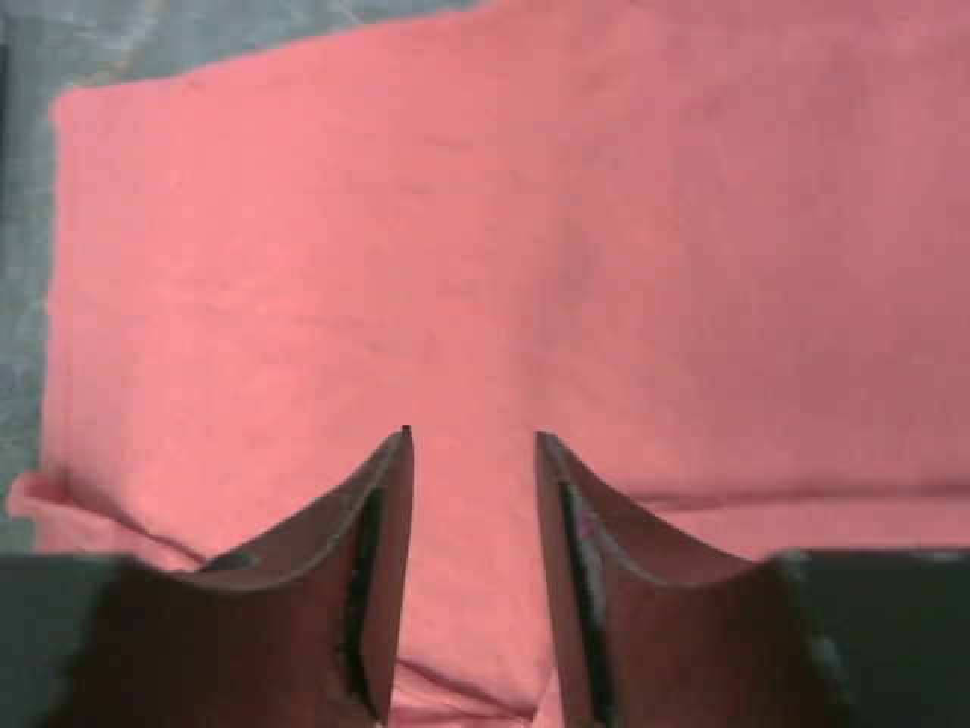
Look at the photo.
Input: Current distance from fingertips to the cloth at [652, 231]? Answer in a sentence.
Output: The cloth at [652, 231] is located 5 inches from the end effector's fingertips.
